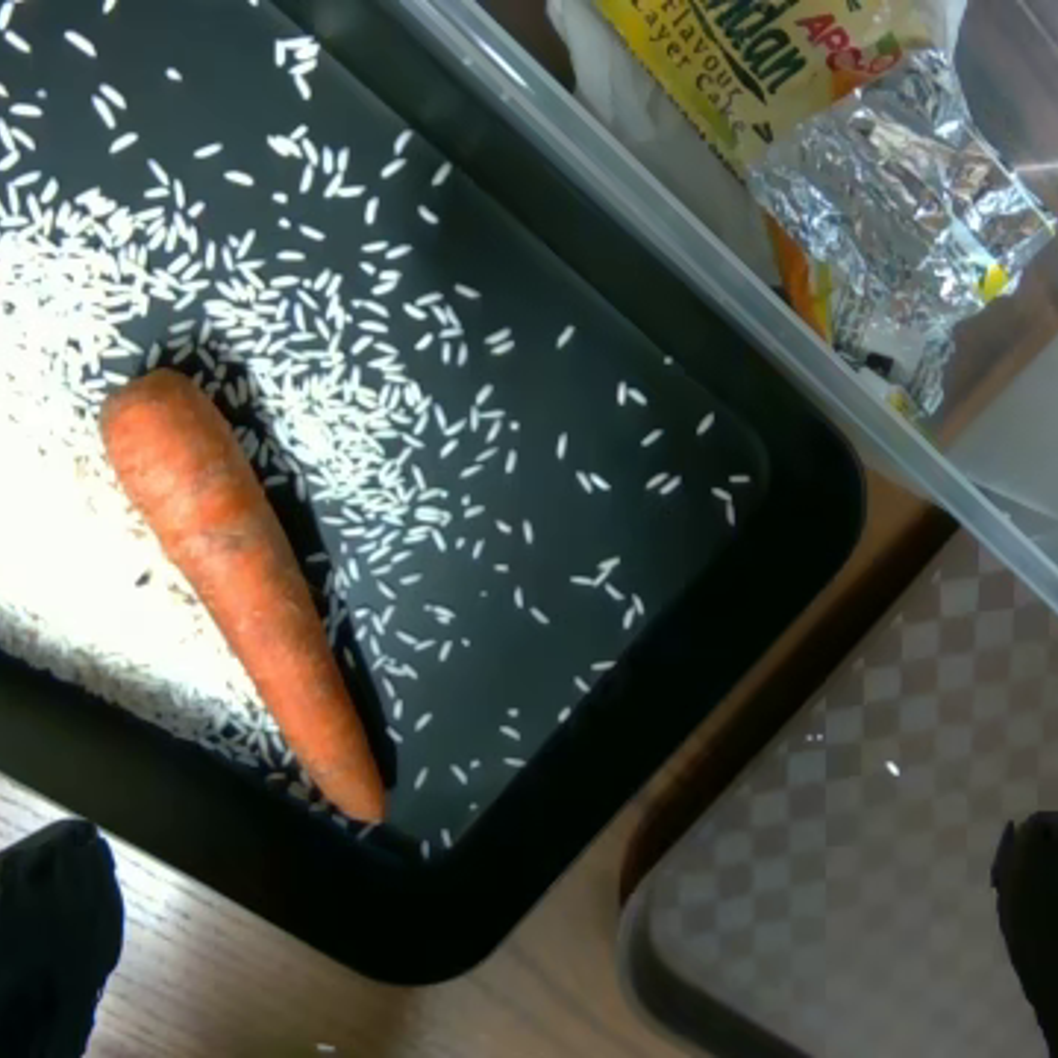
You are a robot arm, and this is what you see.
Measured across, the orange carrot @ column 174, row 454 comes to 0.9 inches.
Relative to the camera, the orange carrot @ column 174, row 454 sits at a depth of 8.6 inches.
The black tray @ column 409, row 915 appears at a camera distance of 11.1 inches.
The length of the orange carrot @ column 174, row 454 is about 5.2 inches.
